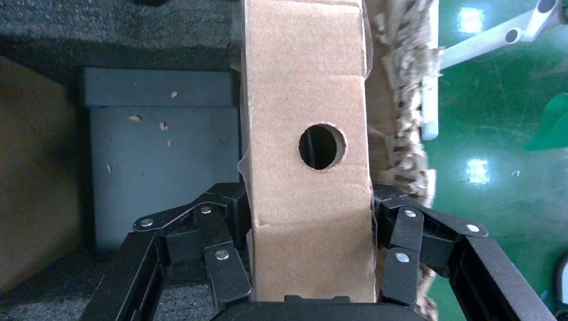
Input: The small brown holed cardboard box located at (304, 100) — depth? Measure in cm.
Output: ~11.9 cm
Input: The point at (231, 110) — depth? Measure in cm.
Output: ~35.3 cm
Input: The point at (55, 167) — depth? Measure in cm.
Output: ~31.1 cm
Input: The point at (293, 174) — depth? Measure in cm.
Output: ~11.8 cm
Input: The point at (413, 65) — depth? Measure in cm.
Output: ~14.4 cm
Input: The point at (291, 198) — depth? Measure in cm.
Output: ~11.9 cm
